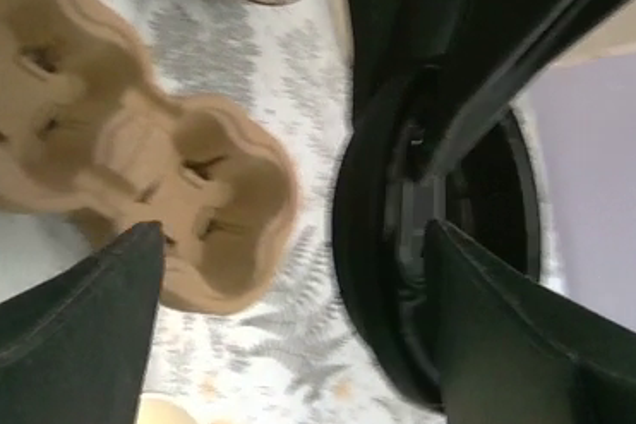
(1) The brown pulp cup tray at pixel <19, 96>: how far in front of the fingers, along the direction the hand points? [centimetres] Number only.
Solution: 15.5
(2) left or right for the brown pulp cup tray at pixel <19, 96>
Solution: left
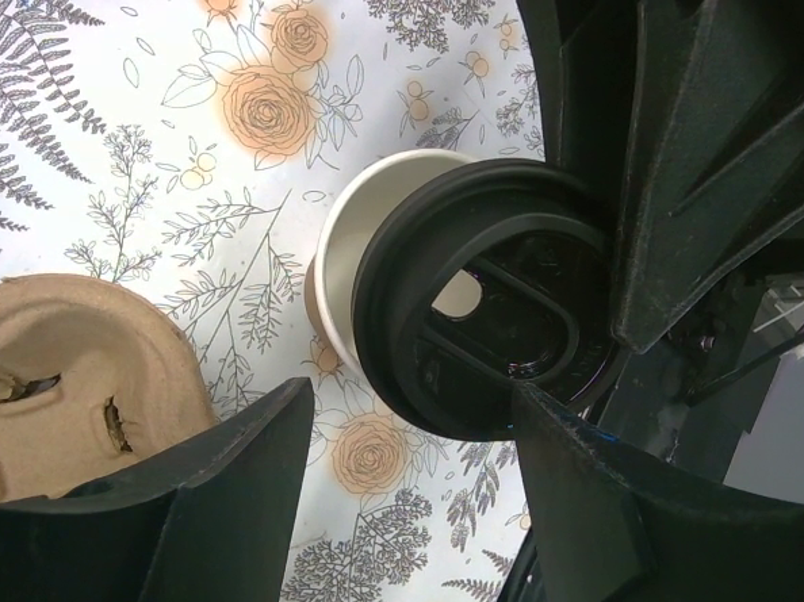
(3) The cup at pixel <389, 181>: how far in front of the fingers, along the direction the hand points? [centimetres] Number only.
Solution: 6.8
